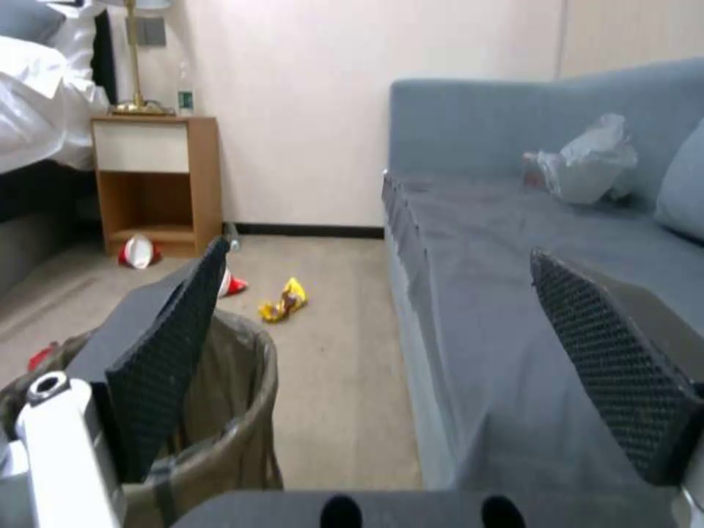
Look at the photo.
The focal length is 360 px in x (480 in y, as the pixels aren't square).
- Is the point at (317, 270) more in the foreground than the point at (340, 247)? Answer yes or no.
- Yes
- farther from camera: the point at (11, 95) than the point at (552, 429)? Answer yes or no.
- Yes
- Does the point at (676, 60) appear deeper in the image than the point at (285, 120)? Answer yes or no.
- No
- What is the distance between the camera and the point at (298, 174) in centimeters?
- 164 cm
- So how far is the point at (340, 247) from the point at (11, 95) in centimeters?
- 115 cm
